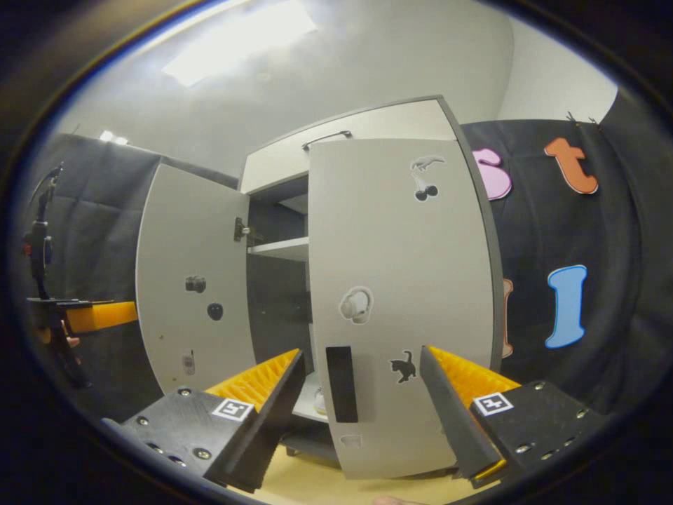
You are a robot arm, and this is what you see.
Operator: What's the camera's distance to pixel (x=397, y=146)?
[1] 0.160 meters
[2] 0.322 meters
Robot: [2] 0.322 meters
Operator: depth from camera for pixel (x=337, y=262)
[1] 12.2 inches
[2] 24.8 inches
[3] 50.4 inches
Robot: [1] 12.2 inches
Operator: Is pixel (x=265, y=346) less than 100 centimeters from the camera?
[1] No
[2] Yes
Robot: [2] Yes
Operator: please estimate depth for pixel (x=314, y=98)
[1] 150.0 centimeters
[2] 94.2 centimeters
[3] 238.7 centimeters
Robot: [1] 150.0 centimeters
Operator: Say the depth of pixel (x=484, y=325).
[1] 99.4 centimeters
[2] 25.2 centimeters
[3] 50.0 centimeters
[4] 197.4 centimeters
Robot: [2] 25.2 centimeters
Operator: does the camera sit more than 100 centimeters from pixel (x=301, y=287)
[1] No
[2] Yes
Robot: [1] No
